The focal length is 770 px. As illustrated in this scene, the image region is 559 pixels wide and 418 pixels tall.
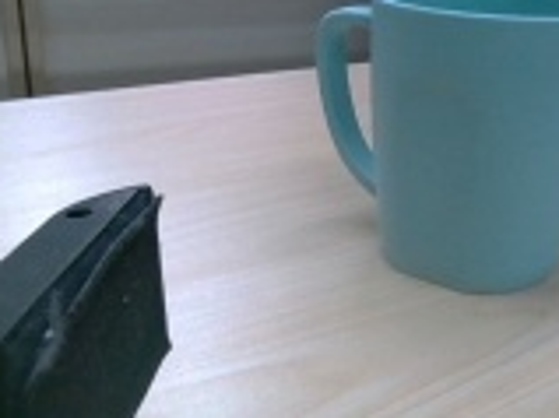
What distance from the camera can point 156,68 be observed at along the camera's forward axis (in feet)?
5.21

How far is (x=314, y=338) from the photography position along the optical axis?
0.25 metres

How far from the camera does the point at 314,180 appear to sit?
37.8 cm

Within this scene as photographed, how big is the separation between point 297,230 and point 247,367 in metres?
0.10

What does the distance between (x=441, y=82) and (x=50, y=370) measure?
7.57 inches

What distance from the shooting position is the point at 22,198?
0.36 m

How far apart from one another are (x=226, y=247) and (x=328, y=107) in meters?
0.07

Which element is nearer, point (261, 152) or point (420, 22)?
point (420, 22)

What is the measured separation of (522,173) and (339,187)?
0.13 meters

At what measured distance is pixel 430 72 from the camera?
0.788 ft

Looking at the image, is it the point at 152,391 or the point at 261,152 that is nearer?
the point at 152,391

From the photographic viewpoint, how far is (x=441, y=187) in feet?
0.85

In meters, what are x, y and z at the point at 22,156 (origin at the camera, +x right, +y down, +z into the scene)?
(-0.129, -0.027, 0.407)

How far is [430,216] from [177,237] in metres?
0.11

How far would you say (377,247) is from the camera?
308 mm

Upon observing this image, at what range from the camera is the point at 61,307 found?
7.5 centimetres

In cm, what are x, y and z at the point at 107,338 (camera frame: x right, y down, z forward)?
(-1.8, 1.4, 8.4)

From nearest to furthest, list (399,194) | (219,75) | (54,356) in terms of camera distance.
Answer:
(54,356) → (399,194) → (219,75)

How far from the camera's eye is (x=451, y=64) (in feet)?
0.77

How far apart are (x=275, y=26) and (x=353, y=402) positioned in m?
1.55

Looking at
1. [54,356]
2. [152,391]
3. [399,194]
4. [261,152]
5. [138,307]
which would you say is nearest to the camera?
[54,356]

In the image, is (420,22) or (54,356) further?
(420,22)

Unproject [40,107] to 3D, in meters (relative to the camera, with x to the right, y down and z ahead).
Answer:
(-0.146, -0.064, 0.491)
